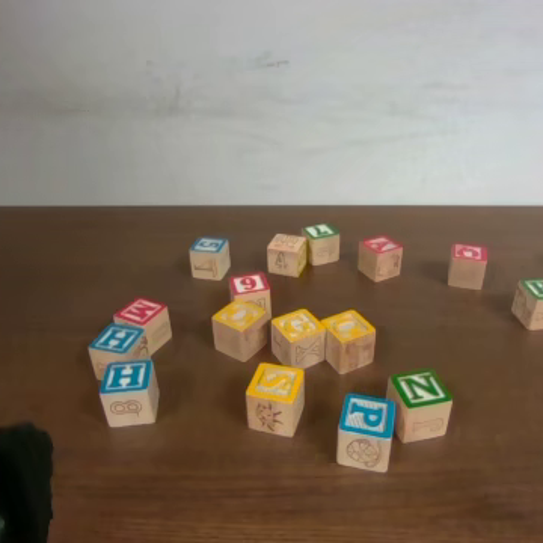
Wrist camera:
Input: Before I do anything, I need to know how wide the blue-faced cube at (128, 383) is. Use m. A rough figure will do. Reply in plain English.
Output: The blue-faced cube at (128, 383) measures 0.03 m across.
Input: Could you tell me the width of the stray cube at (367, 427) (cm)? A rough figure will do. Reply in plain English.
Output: A gripper closing on the stray cube at (367, 427) needs an opening of about 3 cm.
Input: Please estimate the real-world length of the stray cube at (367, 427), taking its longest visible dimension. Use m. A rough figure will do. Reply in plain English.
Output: The longest side of the stray cube at (367, 427) is approximately 0.04 m.
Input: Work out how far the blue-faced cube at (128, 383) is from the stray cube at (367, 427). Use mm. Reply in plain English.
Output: The 3D distance between the blue-faced cube at (128, 383) and the stray cube at (367, 427) comes to 149 mm.
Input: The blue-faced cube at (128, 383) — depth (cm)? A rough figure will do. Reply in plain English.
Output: From the lens, the blue-faced cube at (128, 383) is about 31 cm away.
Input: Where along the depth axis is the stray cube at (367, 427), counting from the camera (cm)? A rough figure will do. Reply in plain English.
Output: The distance from the camera to the stray cube at (367, 427) is 28 cm.
